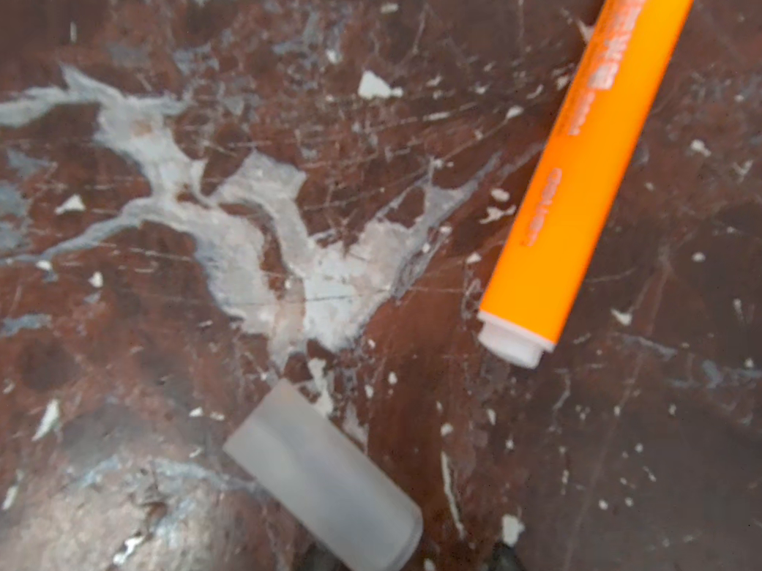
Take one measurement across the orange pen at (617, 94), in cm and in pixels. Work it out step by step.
Physical size ~ 1.5 cm
Edge pixels: (574, 77), (650, 108)
Size in the image = sqrt((650 - 574)**2 + (108 - 77)**2) = 82 px
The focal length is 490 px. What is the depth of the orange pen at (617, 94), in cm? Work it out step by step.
Depth = focal length * physical size / size in the image = 490 * 1.5 / 82 = 9.0 cm
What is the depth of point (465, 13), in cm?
10.1
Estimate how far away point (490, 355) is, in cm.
10.2
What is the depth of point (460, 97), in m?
0.101
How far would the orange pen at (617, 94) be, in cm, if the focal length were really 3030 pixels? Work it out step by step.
Depth = focal length * physical size / size in the image = 3030 * 1.5 / 82 = 55.4 cm
